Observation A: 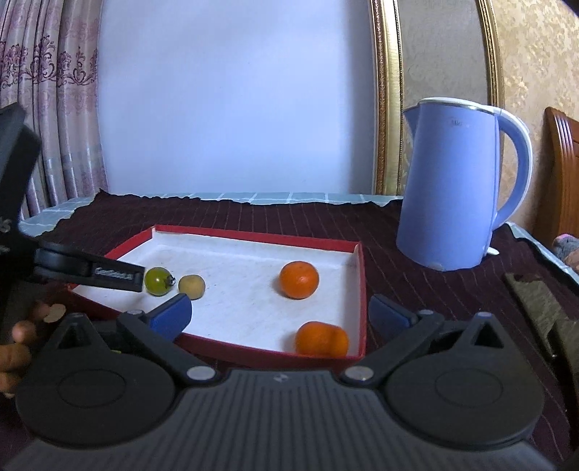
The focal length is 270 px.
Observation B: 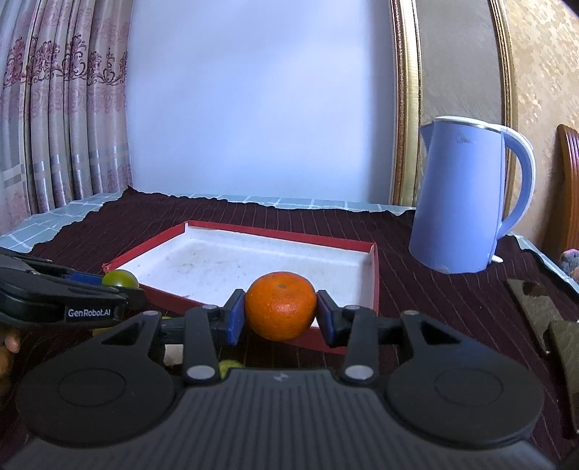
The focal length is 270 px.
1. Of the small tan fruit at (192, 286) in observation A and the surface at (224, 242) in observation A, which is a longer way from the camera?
The surface at (224, 242) in observation A is more distant.
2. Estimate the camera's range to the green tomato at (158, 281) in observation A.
Somewhere near 26.8 centimeters.
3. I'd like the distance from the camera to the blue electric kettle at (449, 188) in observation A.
The depth is 28.9 centimeters.
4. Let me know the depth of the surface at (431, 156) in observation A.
Estimated at 29.9 centimeters.
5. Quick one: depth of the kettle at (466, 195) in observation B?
It's about 30.8 centimeters away.
